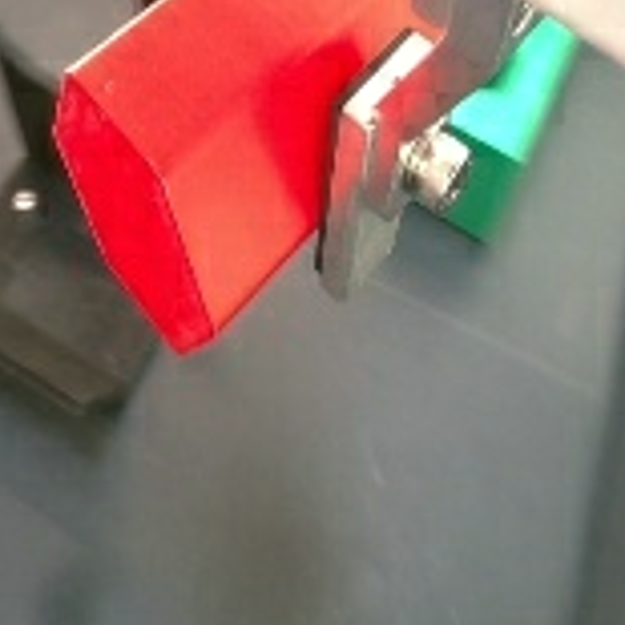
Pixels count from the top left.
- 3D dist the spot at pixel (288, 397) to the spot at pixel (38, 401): 0.121 m
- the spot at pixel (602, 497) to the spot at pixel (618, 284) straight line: 0.095 m
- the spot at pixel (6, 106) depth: 0.374 m
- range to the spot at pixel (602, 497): 0.293 m
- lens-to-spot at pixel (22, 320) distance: 0.300 m
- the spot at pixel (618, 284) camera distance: 0.346 m
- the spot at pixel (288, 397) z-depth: 0.303 m
